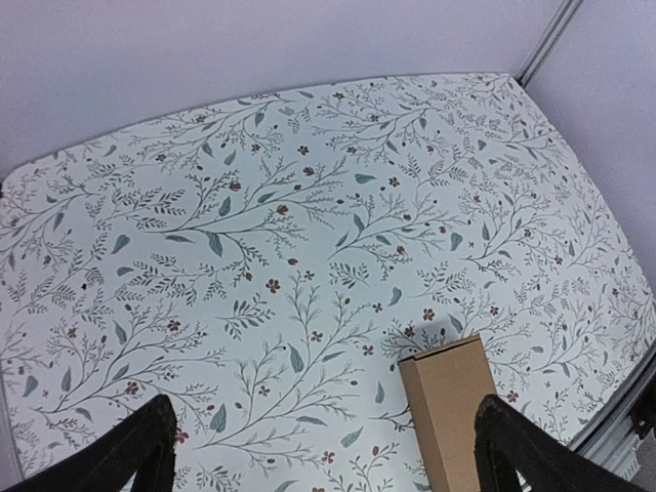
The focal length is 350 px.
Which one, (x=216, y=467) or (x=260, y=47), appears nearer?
(x=216, y=467)

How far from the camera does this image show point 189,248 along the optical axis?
416 millimetres

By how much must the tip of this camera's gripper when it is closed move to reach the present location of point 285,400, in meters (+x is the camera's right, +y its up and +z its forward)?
(-0.044, -0.123, 0.264)

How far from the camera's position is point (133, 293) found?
1.245 feet

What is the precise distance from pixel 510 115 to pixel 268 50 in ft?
1.693

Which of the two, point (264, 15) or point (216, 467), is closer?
point (216, 467)

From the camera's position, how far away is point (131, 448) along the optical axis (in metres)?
0.066

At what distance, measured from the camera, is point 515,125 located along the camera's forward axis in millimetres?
632

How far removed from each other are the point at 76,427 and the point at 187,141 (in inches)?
16.60

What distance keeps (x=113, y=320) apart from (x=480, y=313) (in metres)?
0.471

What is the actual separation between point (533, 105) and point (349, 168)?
54.2 centimetres

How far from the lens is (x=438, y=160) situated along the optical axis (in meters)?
0.544

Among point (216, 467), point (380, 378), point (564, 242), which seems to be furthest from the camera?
point (564, 242)

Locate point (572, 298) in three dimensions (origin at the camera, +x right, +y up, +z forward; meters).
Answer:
(0.407, -0.095, 0.471)

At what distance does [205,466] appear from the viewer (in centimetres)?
30.9

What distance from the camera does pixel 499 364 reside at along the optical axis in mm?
409

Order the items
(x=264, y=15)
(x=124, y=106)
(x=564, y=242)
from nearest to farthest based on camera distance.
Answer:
(x=264, y=15) → (x=124, y=106) → (x=564, y=242)

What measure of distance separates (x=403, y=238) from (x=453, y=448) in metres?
0.276

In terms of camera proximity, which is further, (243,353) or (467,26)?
(467,26)

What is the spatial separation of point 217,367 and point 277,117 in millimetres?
382

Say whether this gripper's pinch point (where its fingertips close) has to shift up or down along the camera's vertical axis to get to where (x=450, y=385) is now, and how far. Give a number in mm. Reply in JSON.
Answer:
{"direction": "down", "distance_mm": 103}

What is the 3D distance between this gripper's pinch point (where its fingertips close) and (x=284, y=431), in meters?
0.296

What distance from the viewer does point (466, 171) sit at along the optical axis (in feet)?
1.788

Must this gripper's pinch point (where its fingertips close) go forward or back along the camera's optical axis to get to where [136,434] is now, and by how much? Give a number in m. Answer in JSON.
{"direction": "back", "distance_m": 0.023}

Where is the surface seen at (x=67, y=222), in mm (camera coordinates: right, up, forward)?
(-362, 26, 400)

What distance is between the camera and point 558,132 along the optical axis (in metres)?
0.661

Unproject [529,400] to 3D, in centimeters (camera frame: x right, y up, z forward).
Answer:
(28.2, -21.9, 39.1)
